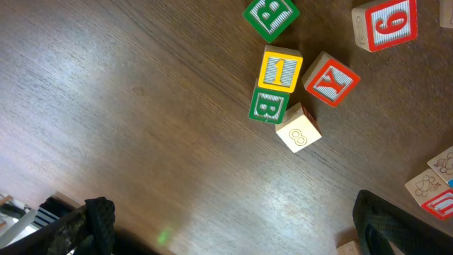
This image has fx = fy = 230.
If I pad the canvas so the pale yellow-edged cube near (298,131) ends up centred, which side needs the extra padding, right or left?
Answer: Right.
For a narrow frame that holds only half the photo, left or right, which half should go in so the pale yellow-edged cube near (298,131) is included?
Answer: Right.
